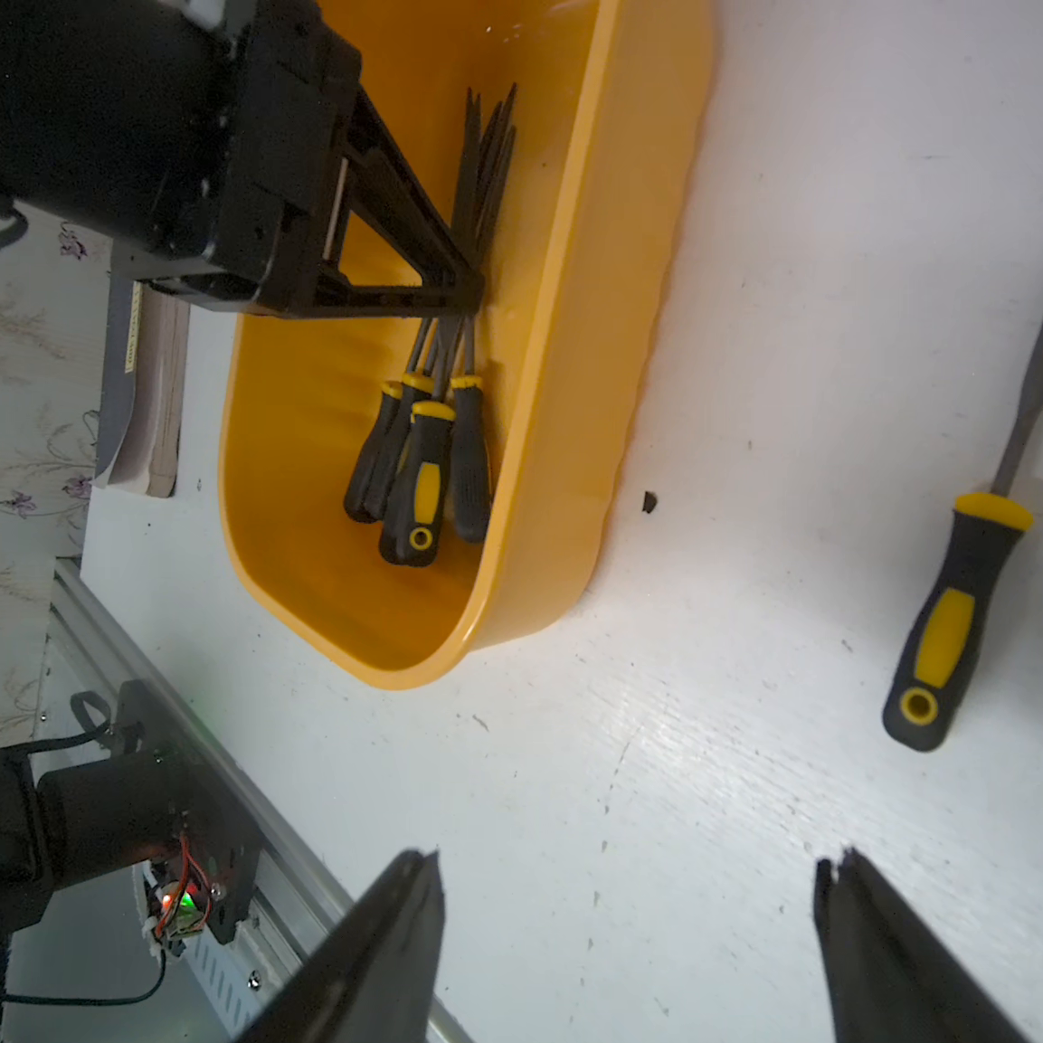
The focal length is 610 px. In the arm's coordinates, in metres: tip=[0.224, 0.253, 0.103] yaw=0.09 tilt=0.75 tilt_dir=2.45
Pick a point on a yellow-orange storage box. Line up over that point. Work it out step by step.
Yellow-orange storage box: at (649, 282)
Spot straight below the gripper: (804, 741)
Gap right in the image ≈ -0.042 m
Gap up in the image ≈ 0.129 m
Image right, in the arm's axes = (cos(yaw), sin(yaw)) = (cos(0.09), sin(0.09)) = (0.996, 0.090)
Image up, in the arm's axes = (-sin(yaw), cos(yaw)) = (-0.090, 0.996)
Move = gap right × image right + gap up × image up = -0.042 × (0.996, 0.090) + 0.129 × (-0.090, 0.996) = (-0.053, 0.125) m
Target = tip + move = (0.224, 0.253) + (-0.053, 0.125) = (0.171, 0.378) m
Distance to move = √((-0.053)² + 0.125²) = 0.136 m
Lined up before moving (within 0.02 m)? 0.136 ≥ 0.02, so no
